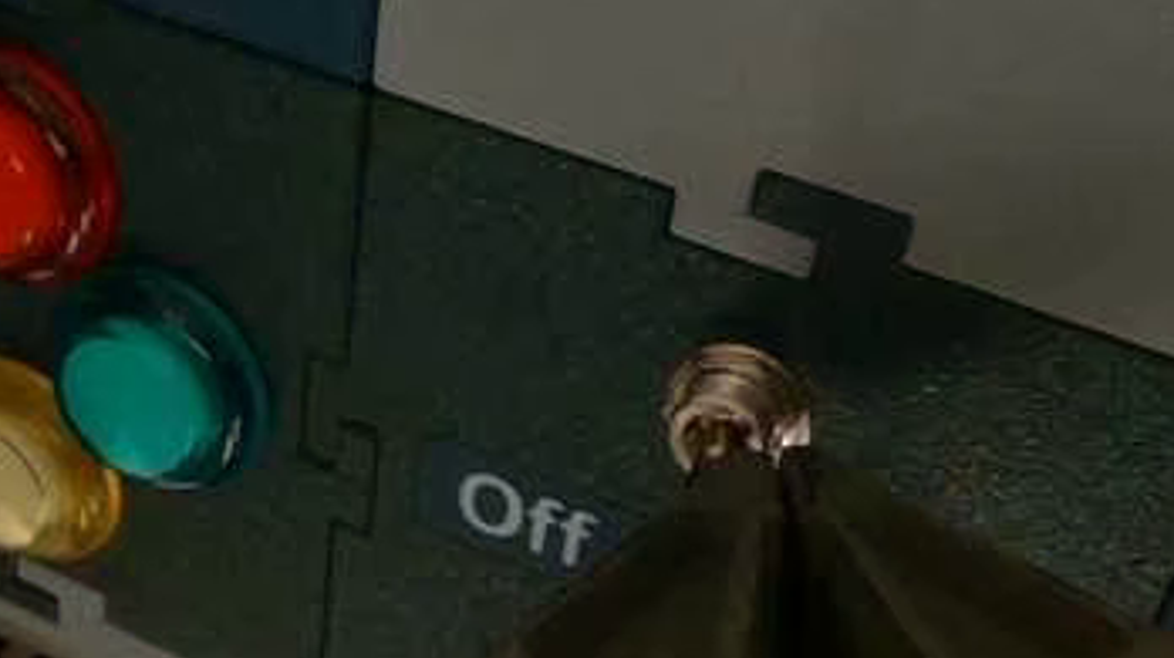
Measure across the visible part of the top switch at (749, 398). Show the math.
Actual size ≈ 1.6 cm
Endpoints: (661, 417), (800, 388)
Apparent size = √((800 - 661)² + (417 - 388)²) = 142 px
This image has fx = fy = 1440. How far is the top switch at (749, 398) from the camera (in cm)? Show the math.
Depth = focal length · actual size / apparent size = 1440 · 1.6 / 142 = 16.2 cm
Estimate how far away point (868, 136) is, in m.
0.15
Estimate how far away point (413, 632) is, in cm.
19.9
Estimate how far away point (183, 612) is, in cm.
21.4
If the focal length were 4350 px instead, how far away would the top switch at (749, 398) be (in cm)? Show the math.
Depth = focal length · actual size / apparent size = 4350 · 1.6 / 142 = 49.0 cm
